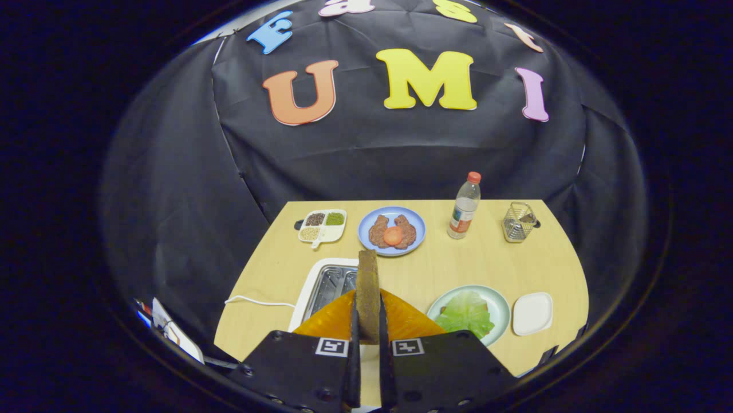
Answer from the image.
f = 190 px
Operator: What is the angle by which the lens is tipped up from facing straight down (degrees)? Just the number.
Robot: 51
